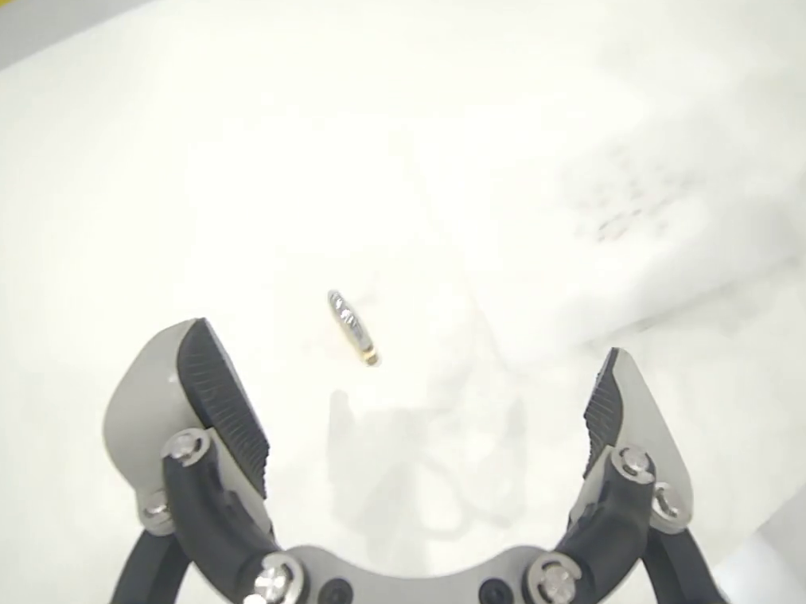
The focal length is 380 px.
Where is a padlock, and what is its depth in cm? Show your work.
Location: (352, 329)
Endpoints: (330, 291), (375, 364)
Span in the image = sqrt((375 - 330)^2 + (364 - 291)^2) = 86 px
Real span ≈ 5.5 cm
Distance from the camera = focal length * real span / span in the image = 380 * 5.5 / 86 = 24.3 cm
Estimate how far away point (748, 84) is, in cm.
32.2
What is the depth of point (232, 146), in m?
0.27
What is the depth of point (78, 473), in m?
0.22
